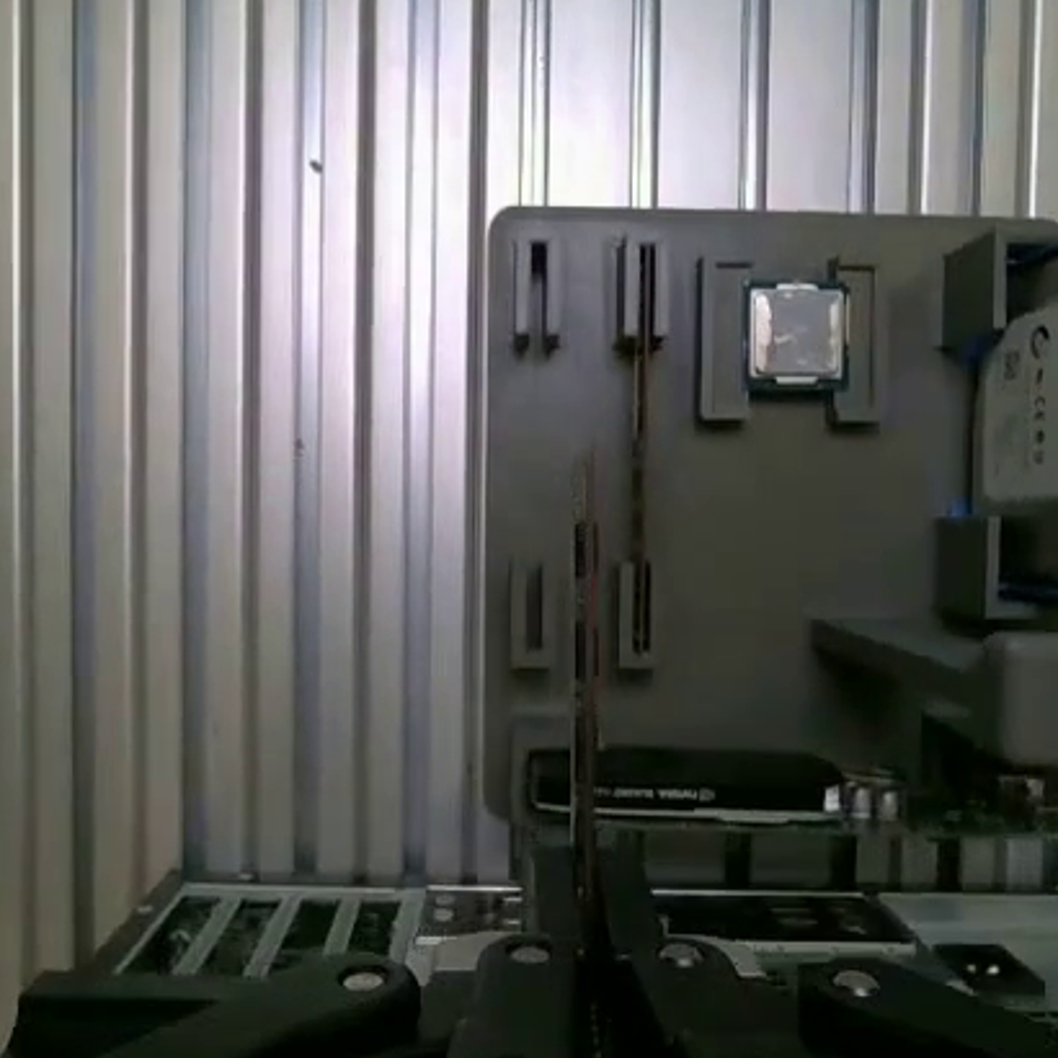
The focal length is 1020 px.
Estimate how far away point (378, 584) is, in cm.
36.4
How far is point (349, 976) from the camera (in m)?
0.109
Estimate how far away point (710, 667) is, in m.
0.360
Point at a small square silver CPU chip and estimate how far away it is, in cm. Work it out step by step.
Position in the image: (798, 318)
Edge pixels: (796, 282), (796, 390)
Size in the image = 390 - 282 = 108 px
True size ≈ 3.6 cm
Distance from the camera = focal length · true size / size in the image = 1020 · 3.6 / 108 = 34.0 cm
